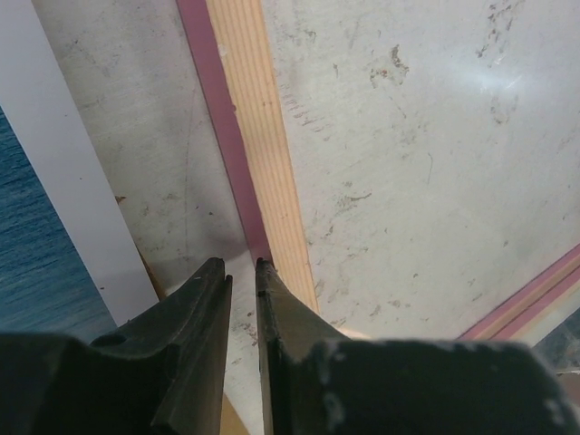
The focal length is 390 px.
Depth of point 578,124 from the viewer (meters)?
about 0.281 m
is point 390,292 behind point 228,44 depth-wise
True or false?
true
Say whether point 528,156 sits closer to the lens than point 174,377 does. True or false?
false
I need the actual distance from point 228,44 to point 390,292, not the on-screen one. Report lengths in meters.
about 0.172 m
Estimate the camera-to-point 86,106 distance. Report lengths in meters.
about 0.105 m
